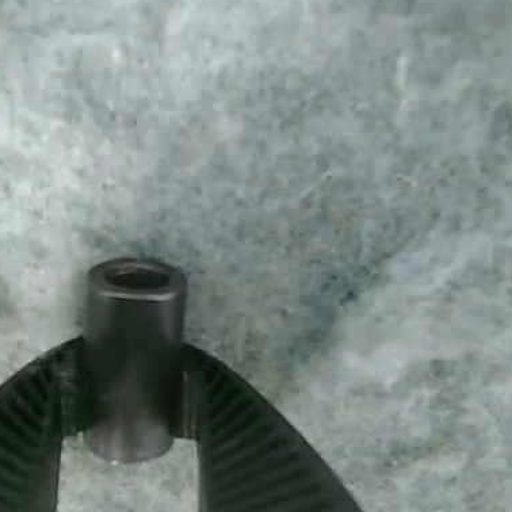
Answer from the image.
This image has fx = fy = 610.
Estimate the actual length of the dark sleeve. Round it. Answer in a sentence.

The length of the dark sleeve is about 0.04m.

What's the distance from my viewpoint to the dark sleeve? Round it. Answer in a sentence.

The dark sleeve lies at roughly 0.10m from the camera.

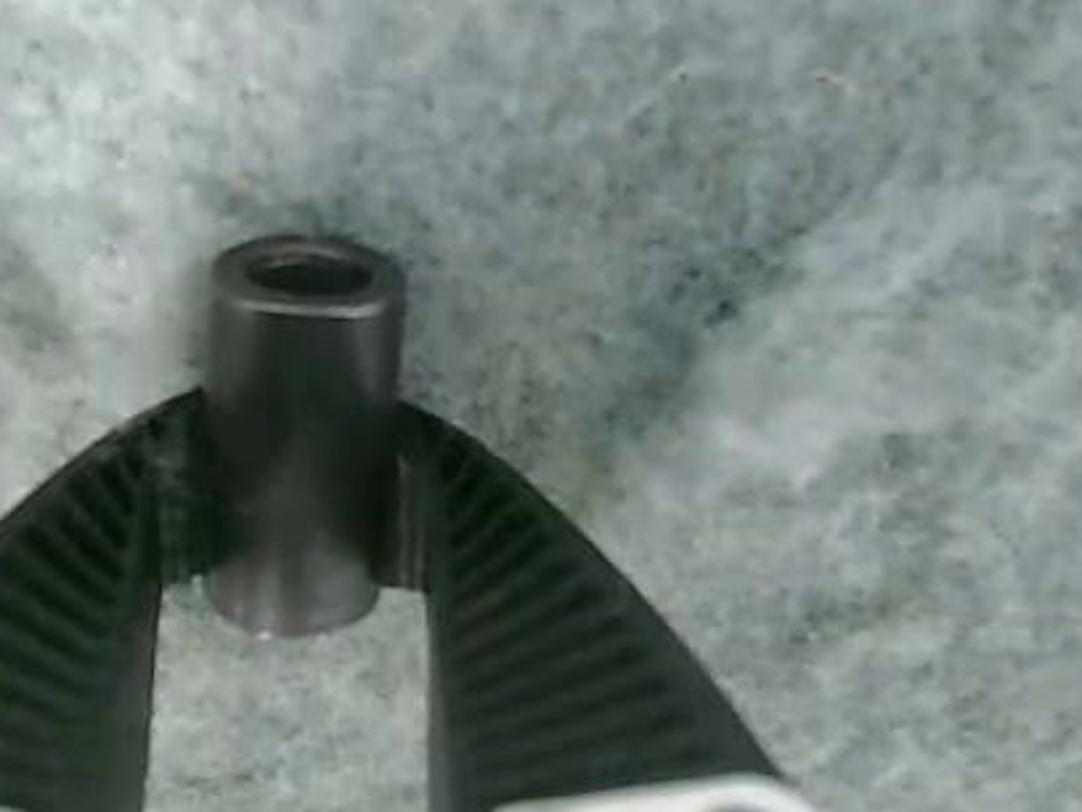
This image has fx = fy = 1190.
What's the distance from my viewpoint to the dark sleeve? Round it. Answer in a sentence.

The dark sleeve lies at roughly 0.10m from the camera.

